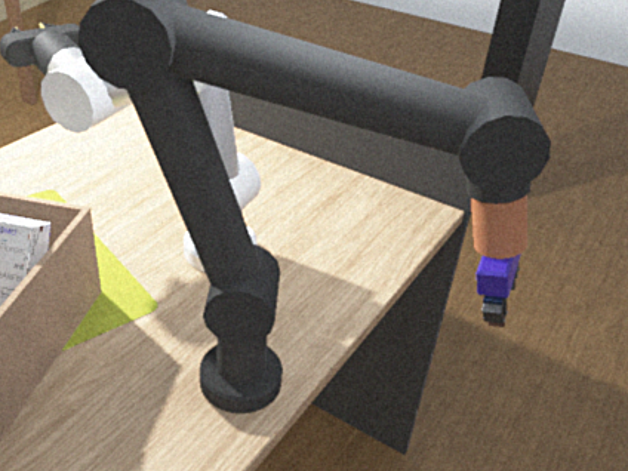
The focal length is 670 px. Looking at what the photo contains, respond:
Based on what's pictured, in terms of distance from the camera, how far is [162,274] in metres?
1.169

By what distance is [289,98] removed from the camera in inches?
27.38

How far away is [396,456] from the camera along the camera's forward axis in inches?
74.02

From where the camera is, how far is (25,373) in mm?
902

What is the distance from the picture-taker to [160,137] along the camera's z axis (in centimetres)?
71.4

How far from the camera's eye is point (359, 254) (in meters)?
1.267

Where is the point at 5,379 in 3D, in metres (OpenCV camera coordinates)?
(-0.402, 0.187, 0.849)

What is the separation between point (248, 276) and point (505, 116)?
35.4cm

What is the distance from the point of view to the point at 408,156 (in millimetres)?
1425

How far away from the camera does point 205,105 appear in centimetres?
103.4

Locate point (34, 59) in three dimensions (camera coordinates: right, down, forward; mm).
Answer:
(-459, -289, 1078)

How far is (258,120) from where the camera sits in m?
1.594

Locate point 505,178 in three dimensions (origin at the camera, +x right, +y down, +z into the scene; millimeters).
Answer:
(205, -62, 738)
